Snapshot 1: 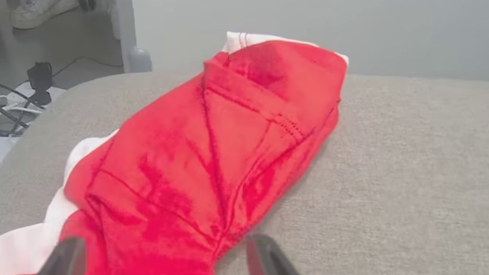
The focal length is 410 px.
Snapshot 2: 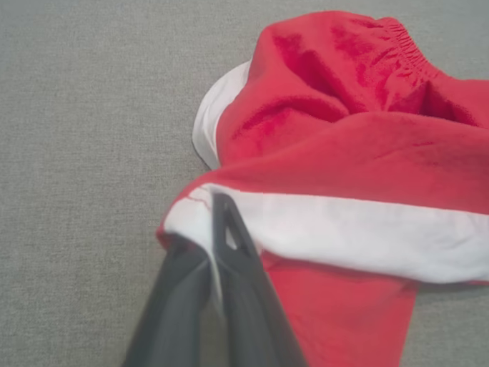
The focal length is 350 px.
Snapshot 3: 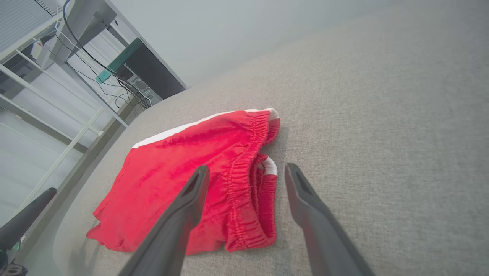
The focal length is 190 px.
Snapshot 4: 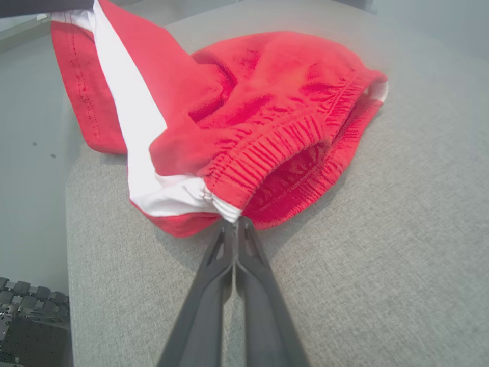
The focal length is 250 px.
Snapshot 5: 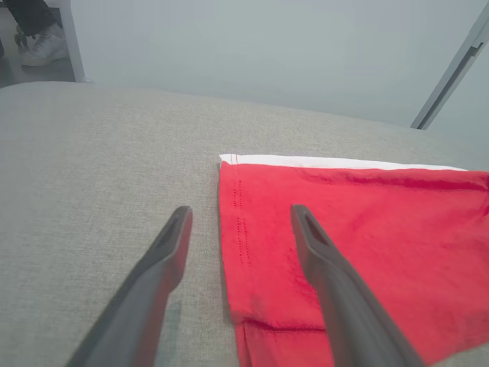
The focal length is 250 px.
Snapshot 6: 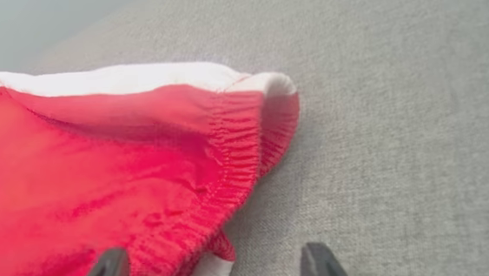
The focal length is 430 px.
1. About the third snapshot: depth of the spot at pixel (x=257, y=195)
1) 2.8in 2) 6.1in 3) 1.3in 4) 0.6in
2
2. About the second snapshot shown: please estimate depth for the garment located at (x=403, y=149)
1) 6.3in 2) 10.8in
1
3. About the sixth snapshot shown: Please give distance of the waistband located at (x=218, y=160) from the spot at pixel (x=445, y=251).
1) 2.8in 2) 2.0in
1
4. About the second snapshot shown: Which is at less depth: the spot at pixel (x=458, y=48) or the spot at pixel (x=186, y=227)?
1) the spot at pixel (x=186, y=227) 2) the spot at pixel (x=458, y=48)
1
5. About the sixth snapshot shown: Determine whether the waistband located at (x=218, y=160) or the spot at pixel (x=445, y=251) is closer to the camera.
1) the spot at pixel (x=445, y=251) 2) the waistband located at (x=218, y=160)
1
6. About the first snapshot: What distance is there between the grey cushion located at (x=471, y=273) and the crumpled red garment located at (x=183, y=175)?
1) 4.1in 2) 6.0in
2
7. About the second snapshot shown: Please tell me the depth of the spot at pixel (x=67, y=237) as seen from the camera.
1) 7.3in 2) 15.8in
1
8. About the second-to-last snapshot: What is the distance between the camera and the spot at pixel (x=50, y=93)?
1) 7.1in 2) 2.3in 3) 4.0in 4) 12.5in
4
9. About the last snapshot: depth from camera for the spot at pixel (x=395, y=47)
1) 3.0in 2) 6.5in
2
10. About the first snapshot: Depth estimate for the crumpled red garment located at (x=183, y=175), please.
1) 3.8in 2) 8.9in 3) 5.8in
2
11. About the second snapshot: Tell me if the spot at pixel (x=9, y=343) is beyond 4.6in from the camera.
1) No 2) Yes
2
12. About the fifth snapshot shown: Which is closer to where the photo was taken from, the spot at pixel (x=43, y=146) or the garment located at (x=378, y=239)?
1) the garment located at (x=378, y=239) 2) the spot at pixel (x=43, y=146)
1
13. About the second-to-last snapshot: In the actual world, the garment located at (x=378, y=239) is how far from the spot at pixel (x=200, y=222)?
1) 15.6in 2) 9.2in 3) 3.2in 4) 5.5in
4
